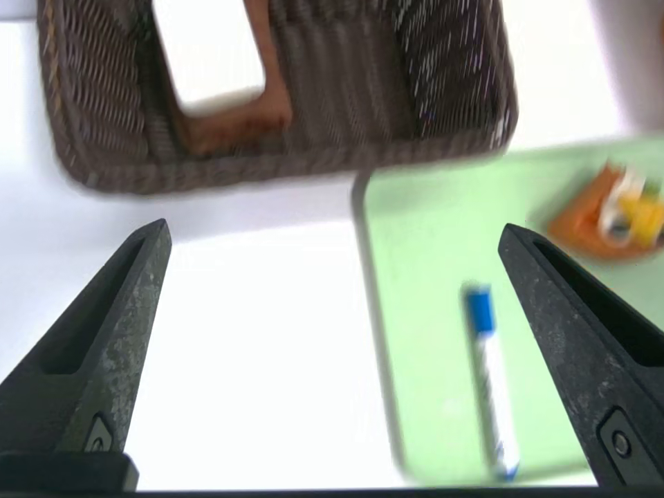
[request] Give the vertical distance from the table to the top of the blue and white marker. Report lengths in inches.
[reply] 0.7 inches
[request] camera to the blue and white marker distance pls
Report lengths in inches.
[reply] 13.3 inches
